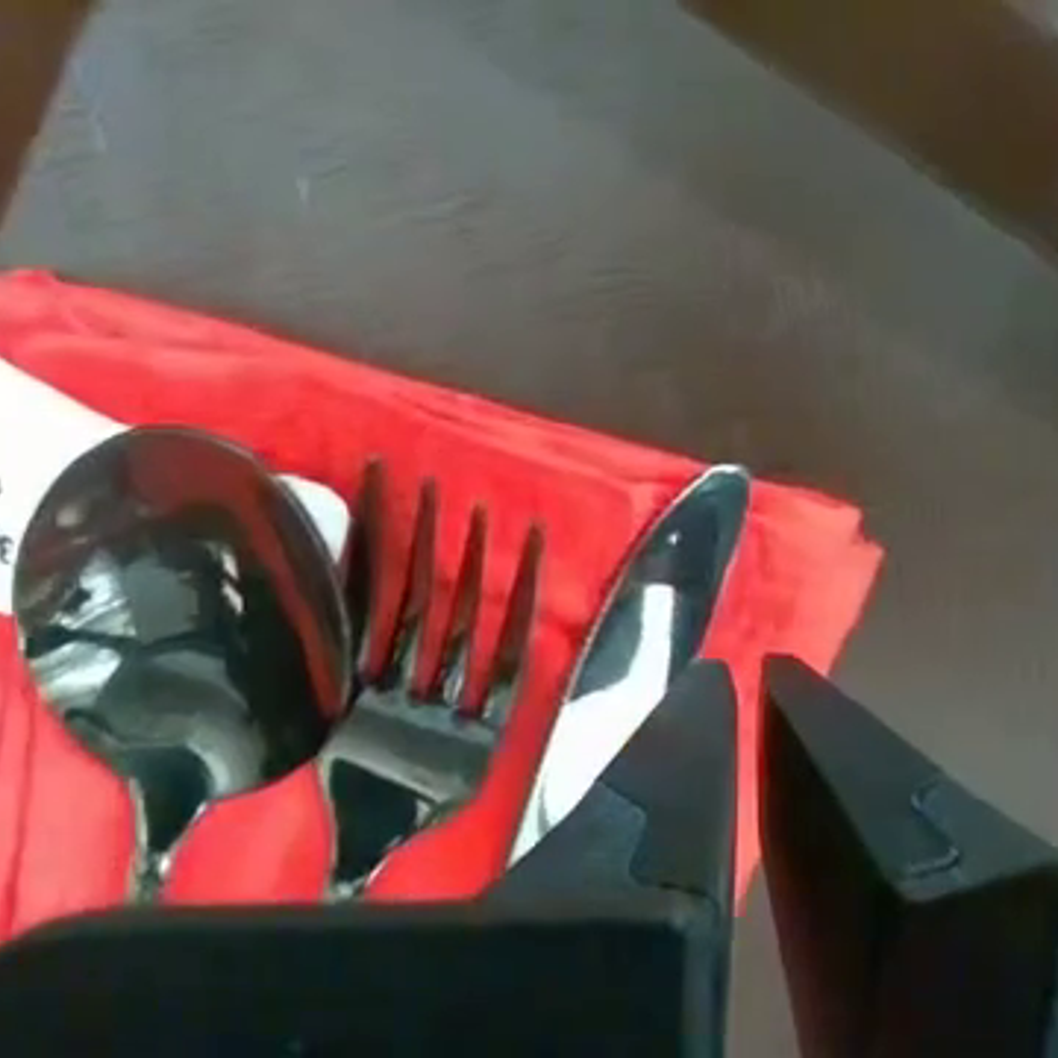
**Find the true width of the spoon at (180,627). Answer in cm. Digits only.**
4.2

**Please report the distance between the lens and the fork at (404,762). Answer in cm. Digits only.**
12.9

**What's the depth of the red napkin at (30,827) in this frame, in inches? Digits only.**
5.4

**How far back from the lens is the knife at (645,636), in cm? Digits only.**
12.6

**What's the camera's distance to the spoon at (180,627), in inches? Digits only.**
4.8

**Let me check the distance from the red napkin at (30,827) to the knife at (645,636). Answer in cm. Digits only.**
9.5

